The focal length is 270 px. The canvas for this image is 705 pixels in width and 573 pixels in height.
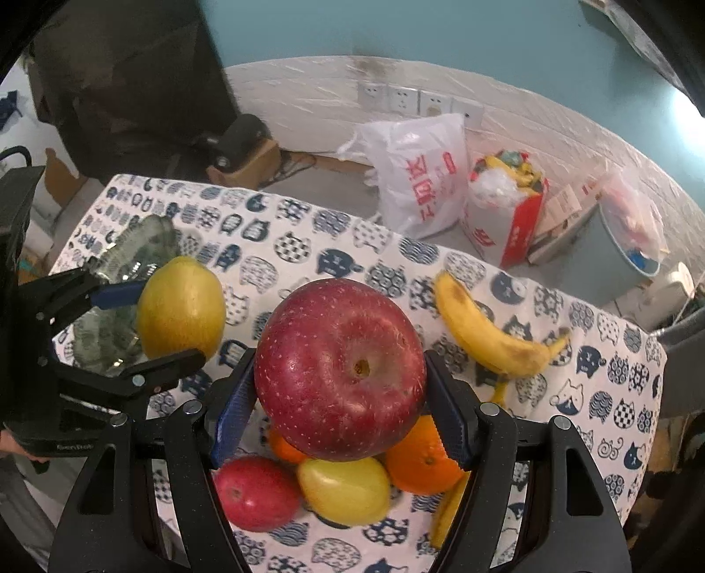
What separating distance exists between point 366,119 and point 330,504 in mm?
835

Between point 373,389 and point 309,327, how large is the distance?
0.094 feet

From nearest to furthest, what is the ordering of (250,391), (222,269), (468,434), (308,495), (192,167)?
(468,434), (250,391), (308,495), (222,269), (192,167)

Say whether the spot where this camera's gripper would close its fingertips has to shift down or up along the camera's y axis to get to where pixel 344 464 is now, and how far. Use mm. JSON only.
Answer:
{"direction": "down", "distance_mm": 88}

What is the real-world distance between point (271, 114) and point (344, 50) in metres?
0.388

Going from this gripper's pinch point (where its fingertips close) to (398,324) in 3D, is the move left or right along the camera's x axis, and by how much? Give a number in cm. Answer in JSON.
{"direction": "right", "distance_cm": 2.0}

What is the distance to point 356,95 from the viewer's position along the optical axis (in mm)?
622

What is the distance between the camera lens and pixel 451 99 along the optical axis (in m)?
0.512

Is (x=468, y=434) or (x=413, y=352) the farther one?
(x=413, y=352)

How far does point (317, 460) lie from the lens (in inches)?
6.37

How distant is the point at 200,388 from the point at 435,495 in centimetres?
24.5

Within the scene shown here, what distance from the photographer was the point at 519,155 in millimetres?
481

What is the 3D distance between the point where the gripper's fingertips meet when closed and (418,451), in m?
0.101

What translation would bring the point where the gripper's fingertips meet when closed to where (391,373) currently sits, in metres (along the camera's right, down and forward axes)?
(0.016, -0.007, -0.042)

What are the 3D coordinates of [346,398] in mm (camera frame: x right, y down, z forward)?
(2, 35, 78)

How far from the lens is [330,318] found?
0.287 ft

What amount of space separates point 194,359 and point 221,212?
258 millimetres

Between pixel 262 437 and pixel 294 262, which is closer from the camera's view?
pixel 262 437

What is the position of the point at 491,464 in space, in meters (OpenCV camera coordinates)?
(0.037, 0.045, 0.049)

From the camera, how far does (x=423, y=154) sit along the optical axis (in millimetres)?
554

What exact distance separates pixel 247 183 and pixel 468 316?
0.854 m

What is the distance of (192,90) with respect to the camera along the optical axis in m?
0.613

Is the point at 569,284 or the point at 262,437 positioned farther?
the point at 569,284

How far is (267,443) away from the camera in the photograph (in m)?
0.215

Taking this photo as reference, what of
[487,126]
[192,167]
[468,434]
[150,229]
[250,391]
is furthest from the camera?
[192,167]

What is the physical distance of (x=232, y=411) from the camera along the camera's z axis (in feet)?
0.247

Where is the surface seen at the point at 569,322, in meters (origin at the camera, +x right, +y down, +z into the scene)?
(0.236, 0.038, 0.205)
